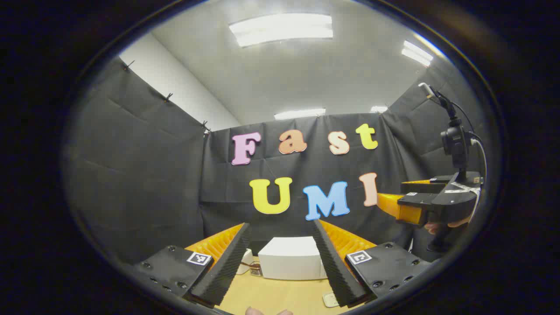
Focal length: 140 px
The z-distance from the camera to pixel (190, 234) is 2.6 ft.
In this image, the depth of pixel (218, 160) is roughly 4.0 ft.
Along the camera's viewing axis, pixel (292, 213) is 3.4 ft out.
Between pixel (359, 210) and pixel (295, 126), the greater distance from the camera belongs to pixel (295, 126).
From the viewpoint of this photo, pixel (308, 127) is 4.2 ft away.
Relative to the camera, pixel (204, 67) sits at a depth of 4.7 ft.
